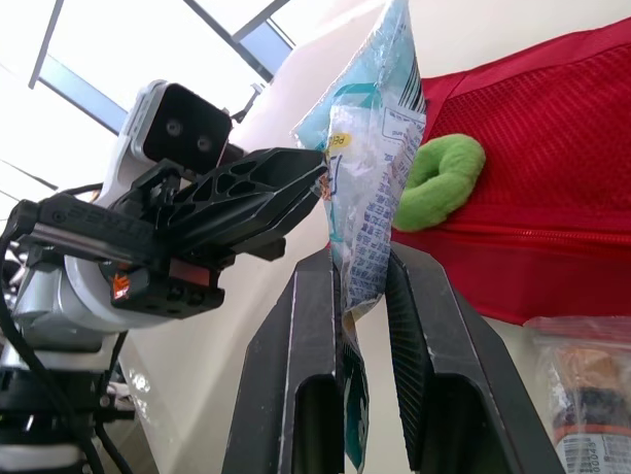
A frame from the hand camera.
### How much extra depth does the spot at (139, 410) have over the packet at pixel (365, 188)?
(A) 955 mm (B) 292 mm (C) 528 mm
(B)

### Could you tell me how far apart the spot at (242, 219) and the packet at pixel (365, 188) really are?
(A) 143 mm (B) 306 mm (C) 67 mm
(C)

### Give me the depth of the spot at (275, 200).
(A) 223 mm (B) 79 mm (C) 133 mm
(C)

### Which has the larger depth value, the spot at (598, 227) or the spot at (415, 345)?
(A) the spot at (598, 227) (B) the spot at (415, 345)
(A)

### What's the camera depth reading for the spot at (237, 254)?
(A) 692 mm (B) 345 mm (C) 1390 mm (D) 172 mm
(D)

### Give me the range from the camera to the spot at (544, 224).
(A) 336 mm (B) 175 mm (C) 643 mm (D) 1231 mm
(B)

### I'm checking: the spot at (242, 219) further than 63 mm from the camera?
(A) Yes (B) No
(A)

